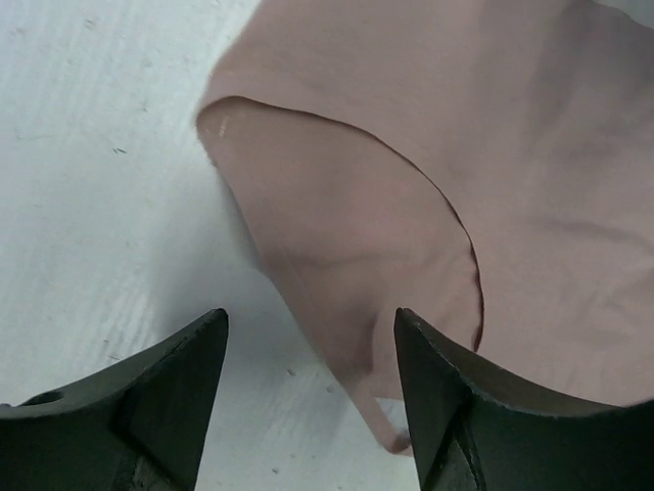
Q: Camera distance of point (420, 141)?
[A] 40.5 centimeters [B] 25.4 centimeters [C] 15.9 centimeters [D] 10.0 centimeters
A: C
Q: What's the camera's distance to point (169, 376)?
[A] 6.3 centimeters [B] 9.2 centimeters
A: B
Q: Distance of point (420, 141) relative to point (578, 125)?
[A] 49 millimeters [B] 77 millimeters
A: B
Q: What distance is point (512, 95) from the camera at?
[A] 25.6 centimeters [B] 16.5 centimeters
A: B
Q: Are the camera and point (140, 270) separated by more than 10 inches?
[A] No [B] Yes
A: A
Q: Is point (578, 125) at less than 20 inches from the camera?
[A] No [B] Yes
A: B
